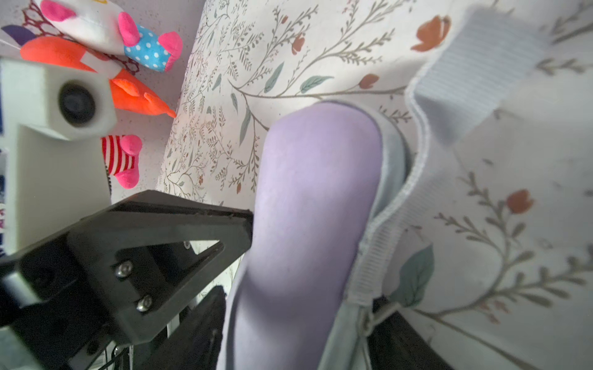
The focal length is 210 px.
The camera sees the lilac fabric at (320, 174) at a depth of 7.8 cm.
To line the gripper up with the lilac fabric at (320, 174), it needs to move 0.9 cm to the right.
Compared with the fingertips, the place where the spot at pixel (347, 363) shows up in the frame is lower.
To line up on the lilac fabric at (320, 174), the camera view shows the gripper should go up.
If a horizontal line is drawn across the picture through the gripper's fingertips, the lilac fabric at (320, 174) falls above it.
